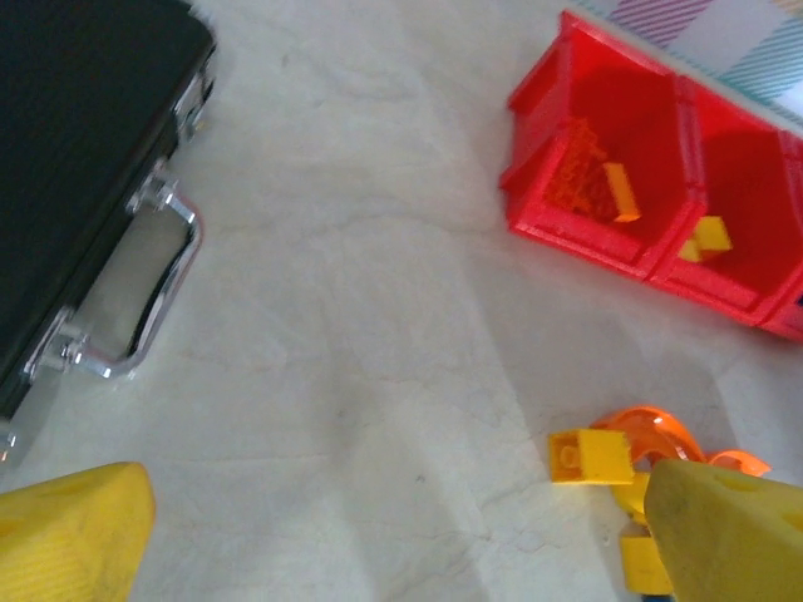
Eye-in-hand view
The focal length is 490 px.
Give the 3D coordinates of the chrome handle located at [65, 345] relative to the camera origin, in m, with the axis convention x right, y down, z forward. (-0.149, 0.019, 0.221)
